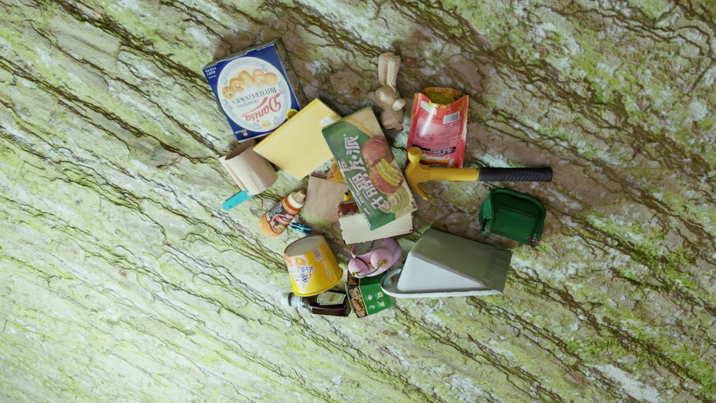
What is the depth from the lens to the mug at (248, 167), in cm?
120.6
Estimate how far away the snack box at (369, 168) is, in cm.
107.3
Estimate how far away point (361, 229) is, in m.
1.125
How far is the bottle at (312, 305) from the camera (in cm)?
138.3
